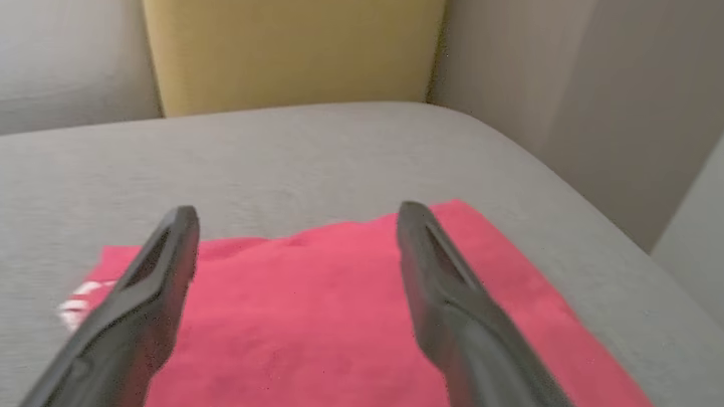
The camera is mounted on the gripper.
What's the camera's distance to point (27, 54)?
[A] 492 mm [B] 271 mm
A

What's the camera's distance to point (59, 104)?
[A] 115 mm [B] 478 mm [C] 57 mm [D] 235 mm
B

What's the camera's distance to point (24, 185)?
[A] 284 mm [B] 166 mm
A

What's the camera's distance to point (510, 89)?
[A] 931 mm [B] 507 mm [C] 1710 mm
B

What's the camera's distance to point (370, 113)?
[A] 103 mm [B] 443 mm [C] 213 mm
B

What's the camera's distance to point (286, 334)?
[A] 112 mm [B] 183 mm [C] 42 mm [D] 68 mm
B

